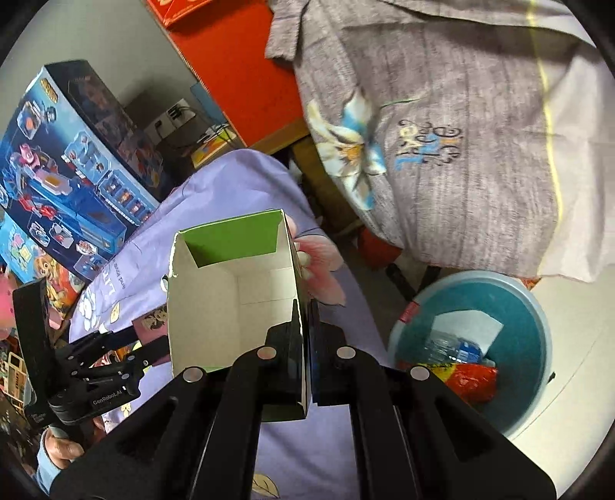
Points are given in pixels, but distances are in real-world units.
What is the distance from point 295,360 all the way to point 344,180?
422 mm

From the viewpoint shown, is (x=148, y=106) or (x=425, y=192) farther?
(x=148, y=106)

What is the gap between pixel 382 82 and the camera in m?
0.343

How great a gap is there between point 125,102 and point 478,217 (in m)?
1.033

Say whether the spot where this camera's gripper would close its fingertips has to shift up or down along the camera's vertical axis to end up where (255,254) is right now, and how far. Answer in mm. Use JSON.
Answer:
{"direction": "up", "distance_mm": 32}

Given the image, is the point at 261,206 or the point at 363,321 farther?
the point at 261,206

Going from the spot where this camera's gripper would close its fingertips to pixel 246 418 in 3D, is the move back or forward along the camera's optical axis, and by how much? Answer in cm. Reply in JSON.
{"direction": "back", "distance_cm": 8.0}

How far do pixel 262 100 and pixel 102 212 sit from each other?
1.476 ft

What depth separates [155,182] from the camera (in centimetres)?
47.5

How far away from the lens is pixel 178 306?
0.400ft

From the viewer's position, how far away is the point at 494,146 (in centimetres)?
24.9

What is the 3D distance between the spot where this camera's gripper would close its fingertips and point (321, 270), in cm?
13.7

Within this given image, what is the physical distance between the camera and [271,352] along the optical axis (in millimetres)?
78

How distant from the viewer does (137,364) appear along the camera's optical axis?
0.454 ft

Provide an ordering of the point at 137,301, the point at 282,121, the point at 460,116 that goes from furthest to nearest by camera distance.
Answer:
the point at 282,121 → the point at 137,301 → the point at 460,116

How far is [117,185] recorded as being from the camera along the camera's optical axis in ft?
1.244

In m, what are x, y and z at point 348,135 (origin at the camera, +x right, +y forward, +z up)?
(0.078, 0.380, 0.197)

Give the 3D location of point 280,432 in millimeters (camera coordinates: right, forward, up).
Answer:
(-23, 178, -181)

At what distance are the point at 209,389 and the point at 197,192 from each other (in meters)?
0.430

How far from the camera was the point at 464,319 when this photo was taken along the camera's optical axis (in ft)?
1.044

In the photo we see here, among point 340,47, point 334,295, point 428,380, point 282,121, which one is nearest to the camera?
point 428,380

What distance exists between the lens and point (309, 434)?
169 millimetres

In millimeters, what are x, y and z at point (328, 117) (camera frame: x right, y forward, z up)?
(43, 376, 232)

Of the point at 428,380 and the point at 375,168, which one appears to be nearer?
the point at 428,380

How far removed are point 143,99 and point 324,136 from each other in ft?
2.293

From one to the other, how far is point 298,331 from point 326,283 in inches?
6.37

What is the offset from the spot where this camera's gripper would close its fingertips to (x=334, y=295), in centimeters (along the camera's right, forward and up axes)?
(3.1, 11.2, -1.3)
